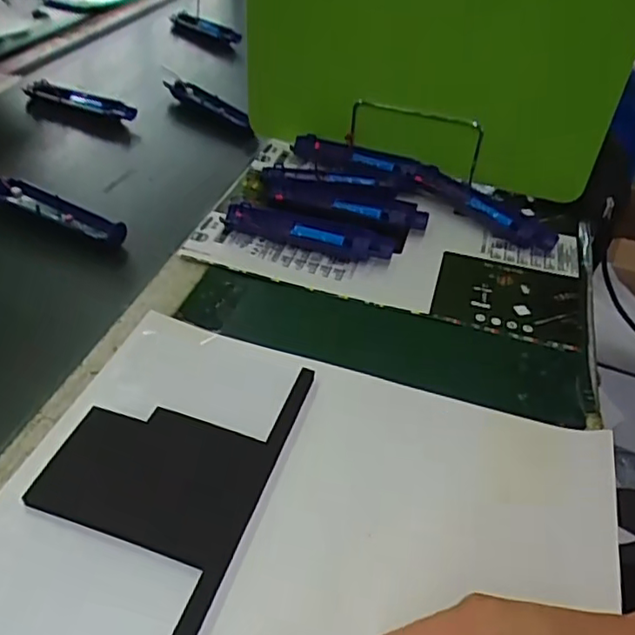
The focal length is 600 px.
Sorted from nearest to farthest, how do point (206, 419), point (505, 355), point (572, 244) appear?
1. point (206, 419)
2. point (505, 355)
3. point (572, 244)

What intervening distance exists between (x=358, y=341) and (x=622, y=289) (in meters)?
1.039

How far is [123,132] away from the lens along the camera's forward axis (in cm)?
80.4

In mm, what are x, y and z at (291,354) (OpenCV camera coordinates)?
(-20, 29, 480)

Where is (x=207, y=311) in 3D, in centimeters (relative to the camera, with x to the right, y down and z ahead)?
(-9.4, -0.5, 51.4)

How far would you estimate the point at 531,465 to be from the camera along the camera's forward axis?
433 millimetres

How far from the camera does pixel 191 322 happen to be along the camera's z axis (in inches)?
19.90

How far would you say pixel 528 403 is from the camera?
1.507 feet

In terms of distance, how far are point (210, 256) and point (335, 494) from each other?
0.260 metres

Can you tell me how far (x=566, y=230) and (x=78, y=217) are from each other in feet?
1.698

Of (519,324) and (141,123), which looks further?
(141,123)

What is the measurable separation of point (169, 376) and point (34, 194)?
30.0 centimetres

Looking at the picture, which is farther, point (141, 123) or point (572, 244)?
point (141, 123)

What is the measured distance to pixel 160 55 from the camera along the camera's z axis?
1194mm

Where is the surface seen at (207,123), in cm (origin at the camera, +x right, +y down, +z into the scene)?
(-15.3, -27.1, 84.1)

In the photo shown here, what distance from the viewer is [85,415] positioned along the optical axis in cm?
41.4

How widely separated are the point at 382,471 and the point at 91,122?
0.631 m

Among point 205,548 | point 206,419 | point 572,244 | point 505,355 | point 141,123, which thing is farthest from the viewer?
point 141,123

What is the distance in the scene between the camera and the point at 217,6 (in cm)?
122.2

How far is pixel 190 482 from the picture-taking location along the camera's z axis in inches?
17.70

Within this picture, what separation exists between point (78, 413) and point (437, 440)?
255mm

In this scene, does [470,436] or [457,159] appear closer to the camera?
[470,436]

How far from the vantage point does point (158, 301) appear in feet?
1.734
